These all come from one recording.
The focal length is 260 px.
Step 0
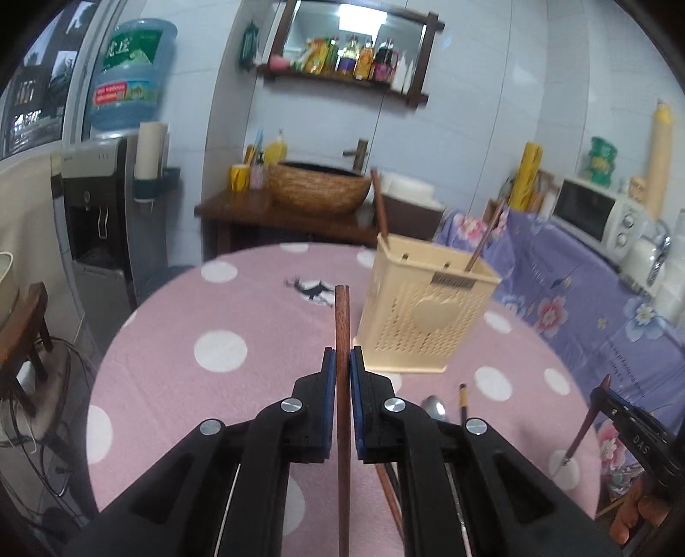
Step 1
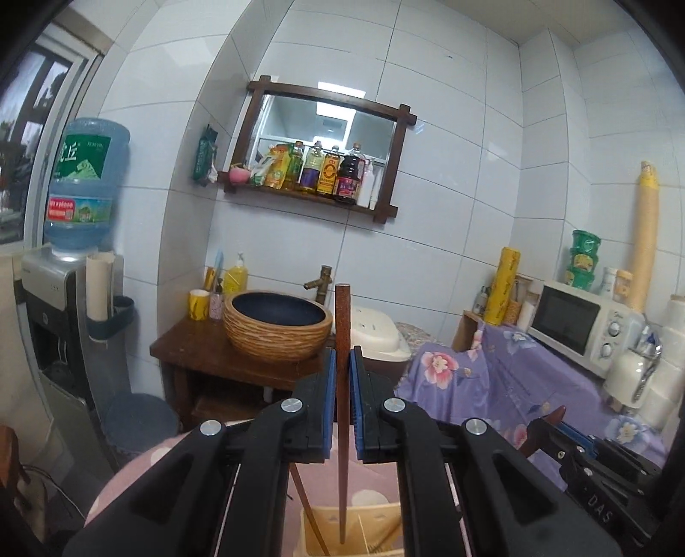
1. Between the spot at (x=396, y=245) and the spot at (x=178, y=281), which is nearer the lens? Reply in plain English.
Between the spot at (x=396, y=245) and the spot at (x=178, y=281), the nearer to the camera turns out to be the spot at (x=178, y=281).
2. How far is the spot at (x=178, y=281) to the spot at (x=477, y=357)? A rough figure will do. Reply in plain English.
As the crow flies, the spot at (x=178, y=281) to the spot at (x=477, y=357) is 124 centimetres.
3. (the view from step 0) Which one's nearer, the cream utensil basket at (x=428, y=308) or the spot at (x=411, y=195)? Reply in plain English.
Comparing the cream utensil basket at (x=428, y=308) with the spot at (x=411, y=195), the nearer to the camera is the cream utensil basket at (x=428, y=308).
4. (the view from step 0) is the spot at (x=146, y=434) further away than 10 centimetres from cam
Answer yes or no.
yes
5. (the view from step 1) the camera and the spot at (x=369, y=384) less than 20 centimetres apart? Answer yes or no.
yes
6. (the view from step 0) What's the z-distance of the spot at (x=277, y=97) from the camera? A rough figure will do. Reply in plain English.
From where the picture was taken, the spot at (x=277, y=97) is about 95 centimetres away.
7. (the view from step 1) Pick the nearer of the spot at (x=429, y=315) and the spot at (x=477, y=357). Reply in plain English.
Comparing how far the spot at (x=429, y=315) and the spot at (x=477, y=357) are from the camera, the nearer is the spot at (x=477, y=357).
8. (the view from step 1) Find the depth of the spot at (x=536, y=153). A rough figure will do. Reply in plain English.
The camera sees the spot at (x=536, y=153) at a depth of 100 centimetres.
